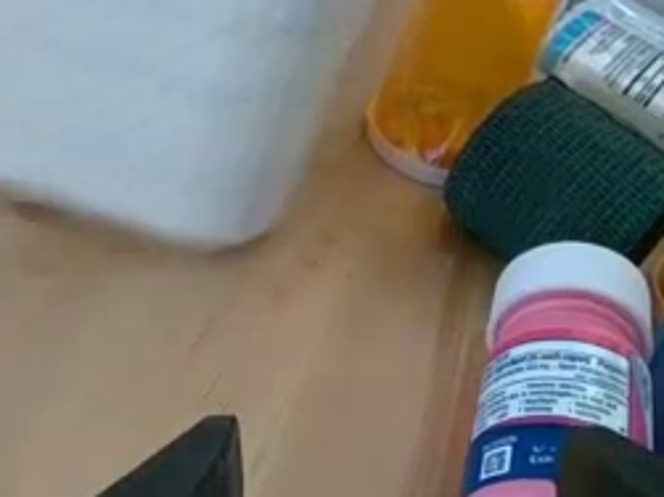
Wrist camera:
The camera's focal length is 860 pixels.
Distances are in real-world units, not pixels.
Operator: how far away is the spot at [543, 323] from the spot at [154, 181]
Reply in plain English.
Robot: The spot at [154, 181] and the spot at [543, 323] sit about 0.09 m from each other.
Operator: Please tell me the depth of the spot at [300, 215] as seen from the camera. Reply in plain English.
Robot: The distance from the camera to the spot at [300, 215] is 0.23 m.
Operator: Estimate the camera's range to the spot at [543, 323]. Reply in plain English.
Robot: Judging by eye, the spot at [543, 323] is 0.19 m from the camera.
Operator: I wonder if the spot at [154, 181] is further away from the camera than the spot at [527, 17]. (Y/N)
Robot: N.
Operator: The spot at [564, 469] or the spot at [429, 273], farther from camera? Reply in plain English.
Robot: Out of the spot at [564, 469] and the spot at [429, 273], the one further from the camera is the spot at [429, 273].
Operator: Quick one: depth of the spot at [599, 196]? Reply in plain English.
Robot: Along the camera's viewing axis, the spot at [599, 196] is 0.23 m out.
Operator: Could you tell me how far apart the spot at [564, 469] and the spot at [300, 215] really are? Reply in plain English.
Robot: A straight line from the spot at [564, 469] to the spot at [300, 215] would be 0.14 m long.
